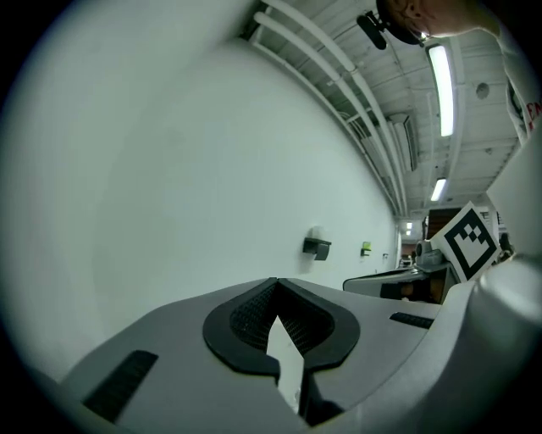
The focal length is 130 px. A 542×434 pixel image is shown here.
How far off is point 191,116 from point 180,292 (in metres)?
0.768

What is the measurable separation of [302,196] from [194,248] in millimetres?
676

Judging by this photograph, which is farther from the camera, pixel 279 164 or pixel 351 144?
pixel 351 144

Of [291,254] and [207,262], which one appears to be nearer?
[207,262]

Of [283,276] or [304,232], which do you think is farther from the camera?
[304,232]

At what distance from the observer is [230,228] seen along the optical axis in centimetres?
54.9

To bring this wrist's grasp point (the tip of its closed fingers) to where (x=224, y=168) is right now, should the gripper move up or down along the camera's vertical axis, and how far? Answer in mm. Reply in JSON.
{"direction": "up", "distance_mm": 266}

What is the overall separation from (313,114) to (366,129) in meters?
1.031

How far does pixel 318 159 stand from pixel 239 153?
0.664m

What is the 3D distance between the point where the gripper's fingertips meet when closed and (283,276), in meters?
0.676

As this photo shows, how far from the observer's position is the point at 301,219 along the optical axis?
2.638ft

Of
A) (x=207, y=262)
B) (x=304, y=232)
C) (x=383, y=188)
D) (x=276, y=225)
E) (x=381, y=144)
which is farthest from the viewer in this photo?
(x=383, y=188)

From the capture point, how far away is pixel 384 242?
242.4cm

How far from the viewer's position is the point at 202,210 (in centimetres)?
48.3

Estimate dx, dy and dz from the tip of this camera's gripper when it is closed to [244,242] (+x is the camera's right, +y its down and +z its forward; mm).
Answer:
(-148, 76, 473)

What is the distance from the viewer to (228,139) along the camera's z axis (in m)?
0.546

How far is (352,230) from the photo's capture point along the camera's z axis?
127.5cm

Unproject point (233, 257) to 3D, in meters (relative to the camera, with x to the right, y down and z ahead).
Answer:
(-0.185, 0.190, 0.549)

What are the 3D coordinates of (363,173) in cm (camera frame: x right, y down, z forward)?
(132.5, -62.3, 162.7)

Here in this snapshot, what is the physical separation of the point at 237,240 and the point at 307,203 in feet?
1.707

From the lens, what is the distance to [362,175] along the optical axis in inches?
61.76

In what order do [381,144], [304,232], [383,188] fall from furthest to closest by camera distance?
1. [383,188]
2. [381,144]
3. [304,232]

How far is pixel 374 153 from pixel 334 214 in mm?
1613

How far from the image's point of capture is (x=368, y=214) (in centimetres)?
165.2

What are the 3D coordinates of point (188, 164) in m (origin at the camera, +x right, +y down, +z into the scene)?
(-0.352, -0.211, 0.448)

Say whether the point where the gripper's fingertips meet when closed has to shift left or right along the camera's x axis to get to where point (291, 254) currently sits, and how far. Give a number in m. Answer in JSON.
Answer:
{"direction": "right", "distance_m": 0.097}

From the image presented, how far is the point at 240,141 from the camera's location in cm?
58.3
